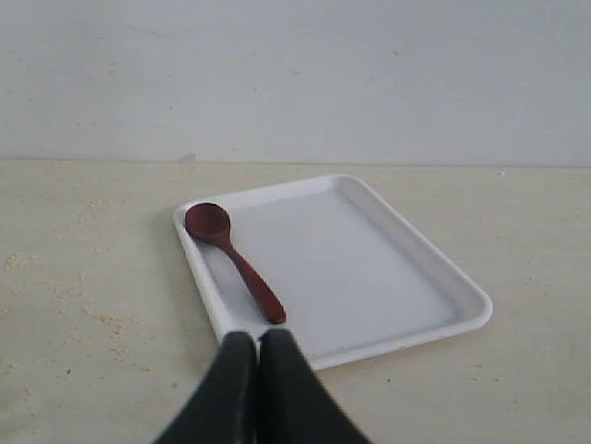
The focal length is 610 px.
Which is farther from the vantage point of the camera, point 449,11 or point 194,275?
point 449,11

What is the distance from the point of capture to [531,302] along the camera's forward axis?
0.470m

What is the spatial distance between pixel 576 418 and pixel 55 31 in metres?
0.596

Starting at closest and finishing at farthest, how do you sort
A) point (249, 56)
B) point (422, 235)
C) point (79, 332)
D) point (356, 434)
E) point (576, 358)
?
point (356, 434) → point (576, 358) → point (79, 332) → point (422, 235) → point (249, 56)

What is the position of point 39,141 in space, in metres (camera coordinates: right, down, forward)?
(-0.308, -0.097, 0.724)

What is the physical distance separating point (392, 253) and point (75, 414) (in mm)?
283

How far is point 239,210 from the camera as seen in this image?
602 millimetres

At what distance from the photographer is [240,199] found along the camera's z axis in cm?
61.3

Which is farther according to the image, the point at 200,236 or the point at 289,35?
the point at 289,35

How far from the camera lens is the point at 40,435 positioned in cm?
36.7

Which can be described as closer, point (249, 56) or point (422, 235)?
point (422, 235)

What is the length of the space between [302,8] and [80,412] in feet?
1.399

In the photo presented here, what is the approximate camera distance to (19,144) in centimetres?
72.9

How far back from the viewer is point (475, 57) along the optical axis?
24.33 inches

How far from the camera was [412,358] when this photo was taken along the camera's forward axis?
1.378ft

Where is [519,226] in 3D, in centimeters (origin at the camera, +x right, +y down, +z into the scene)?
(20.1, 0.4, 56.7)

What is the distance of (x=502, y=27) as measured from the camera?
600 mm

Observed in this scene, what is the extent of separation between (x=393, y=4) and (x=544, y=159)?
0.766 feet

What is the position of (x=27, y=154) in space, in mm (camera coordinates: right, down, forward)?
(-327, -82, 735)

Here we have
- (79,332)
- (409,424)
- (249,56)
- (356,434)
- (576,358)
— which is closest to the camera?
(356,434)

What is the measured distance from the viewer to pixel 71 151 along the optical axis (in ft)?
2.385

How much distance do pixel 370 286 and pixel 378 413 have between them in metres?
0.129

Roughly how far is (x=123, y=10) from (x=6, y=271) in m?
0.293
